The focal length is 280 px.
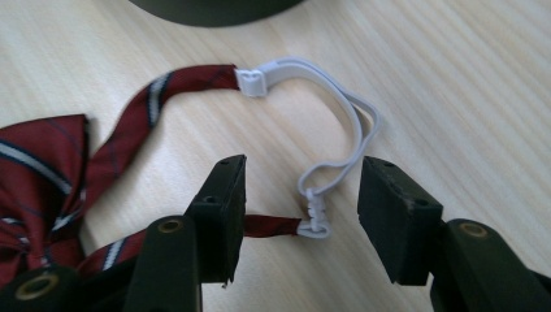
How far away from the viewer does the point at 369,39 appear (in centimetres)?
13.2

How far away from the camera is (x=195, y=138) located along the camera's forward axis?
0.436 feet

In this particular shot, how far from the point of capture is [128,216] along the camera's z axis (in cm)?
13.2

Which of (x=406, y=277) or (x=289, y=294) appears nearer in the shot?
(x=406, y=277)

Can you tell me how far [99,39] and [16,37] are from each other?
0.146ft

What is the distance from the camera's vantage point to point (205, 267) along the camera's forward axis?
0.07 meters

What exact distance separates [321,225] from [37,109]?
150 mm

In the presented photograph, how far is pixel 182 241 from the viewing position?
61 mm

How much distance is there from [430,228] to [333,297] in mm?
71

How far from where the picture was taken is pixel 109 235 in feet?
0.43

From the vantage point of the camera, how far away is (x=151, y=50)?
0.456 ft

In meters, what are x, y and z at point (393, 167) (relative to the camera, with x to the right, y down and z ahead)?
(0.037, 0.004, 0.088)

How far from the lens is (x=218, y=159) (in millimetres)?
131

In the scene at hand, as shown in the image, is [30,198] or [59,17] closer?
[30,198]

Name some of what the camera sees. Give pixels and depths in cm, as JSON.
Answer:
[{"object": "white elastic strap", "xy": [338, 91], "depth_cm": 12.7}, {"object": "small white clasp", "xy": [315, 220], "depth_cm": 12.1}]

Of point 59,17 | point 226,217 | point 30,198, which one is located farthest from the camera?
point 59,17

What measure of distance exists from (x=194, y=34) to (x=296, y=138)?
0.07 m

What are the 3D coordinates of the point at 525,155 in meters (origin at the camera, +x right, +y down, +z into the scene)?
(0.109, 0.000, 0.122)
